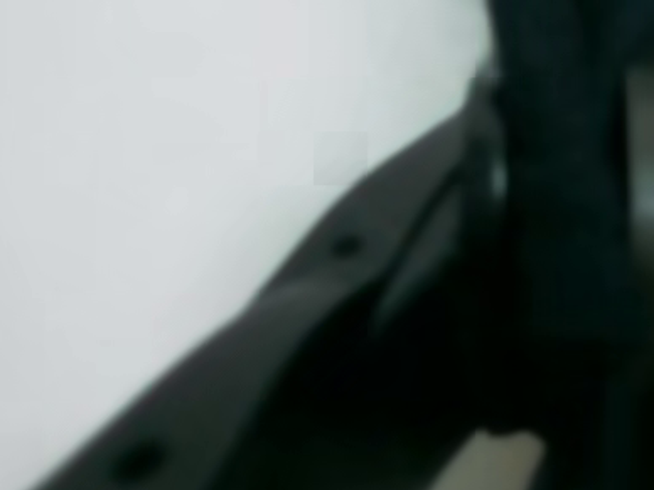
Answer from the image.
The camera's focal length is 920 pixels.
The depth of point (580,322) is 9.4 cm.
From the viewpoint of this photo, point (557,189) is 9.4 cm away.
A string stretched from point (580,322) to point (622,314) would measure 0.5 cm.
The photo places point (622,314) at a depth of 9.2 cm.
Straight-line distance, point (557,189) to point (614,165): 0.7 cm.
